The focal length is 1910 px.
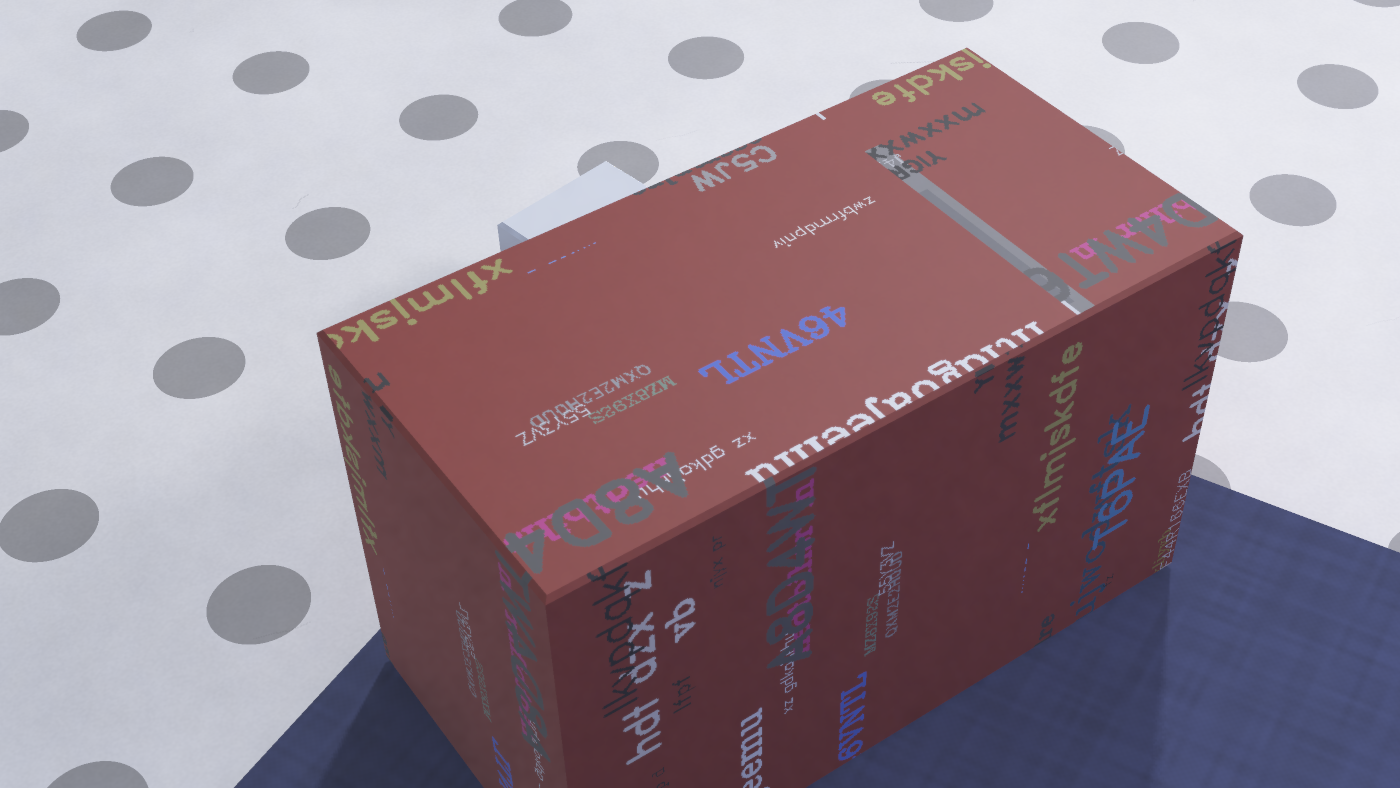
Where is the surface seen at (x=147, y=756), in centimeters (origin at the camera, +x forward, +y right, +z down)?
(32.6, -9.5, 6.2)

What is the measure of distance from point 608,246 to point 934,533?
2.64 inches

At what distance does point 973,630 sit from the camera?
1.044ft

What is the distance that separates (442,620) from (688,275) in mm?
65

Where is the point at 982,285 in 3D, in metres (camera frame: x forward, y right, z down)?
(0.288, 0.043, -0.016)

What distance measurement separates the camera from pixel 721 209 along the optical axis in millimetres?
303

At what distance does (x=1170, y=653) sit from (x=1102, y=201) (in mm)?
85

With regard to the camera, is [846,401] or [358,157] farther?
[358,157]

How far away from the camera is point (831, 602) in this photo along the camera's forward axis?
28.6 centimetres

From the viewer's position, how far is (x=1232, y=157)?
0.442 metres

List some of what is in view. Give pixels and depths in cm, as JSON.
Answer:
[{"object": "box", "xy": [782, 439], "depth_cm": 26.5}]

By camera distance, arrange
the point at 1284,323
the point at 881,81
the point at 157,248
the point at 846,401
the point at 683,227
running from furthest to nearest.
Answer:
the point at 881,81, the point at 157,248, the point at 1284,323, the point at 683,227, the point at 846,401

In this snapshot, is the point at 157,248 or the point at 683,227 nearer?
the point at 683,227

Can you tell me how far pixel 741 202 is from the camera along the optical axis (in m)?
0.304

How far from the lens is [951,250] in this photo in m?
0.294

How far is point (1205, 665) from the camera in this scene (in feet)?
1.091

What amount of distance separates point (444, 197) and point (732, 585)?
0.195 metres

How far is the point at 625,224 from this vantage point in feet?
0.985
